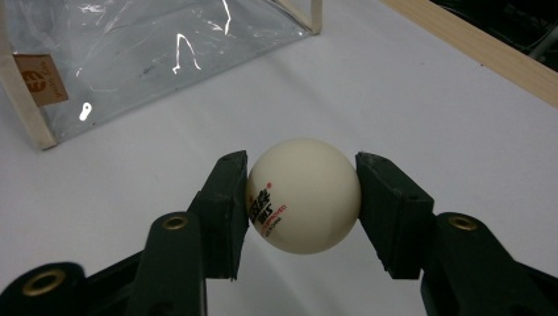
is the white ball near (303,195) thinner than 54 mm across yes
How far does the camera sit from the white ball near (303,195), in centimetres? 7.3 cm
